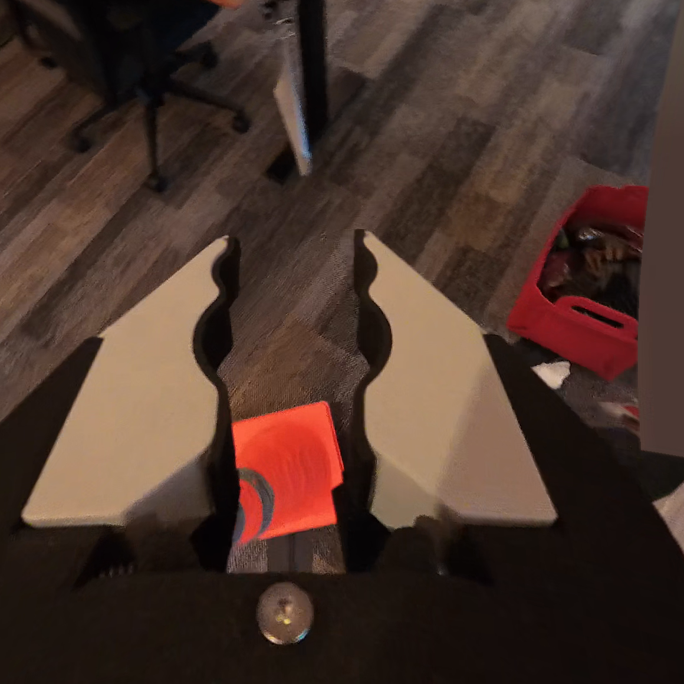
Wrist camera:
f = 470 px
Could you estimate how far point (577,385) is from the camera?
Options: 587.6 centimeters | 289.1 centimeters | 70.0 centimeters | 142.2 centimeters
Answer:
142.2 centimeters
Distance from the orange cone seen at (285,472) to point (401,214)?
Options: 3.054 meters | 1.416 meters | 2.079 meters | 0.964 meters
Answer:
0.964 meters
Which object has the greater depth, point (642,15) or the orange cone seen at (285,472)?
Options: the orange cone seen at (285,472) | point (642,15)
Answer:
point (642,15)
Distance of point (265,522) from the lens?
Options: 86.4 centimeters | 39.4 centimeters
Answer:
86.4 centimeters
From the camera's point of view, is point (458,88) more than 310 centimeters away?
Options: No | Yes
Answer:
No
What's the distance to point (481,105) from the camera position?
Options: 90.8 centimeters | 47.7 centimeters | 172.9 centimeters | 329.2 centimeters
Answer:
172.9 centimeters
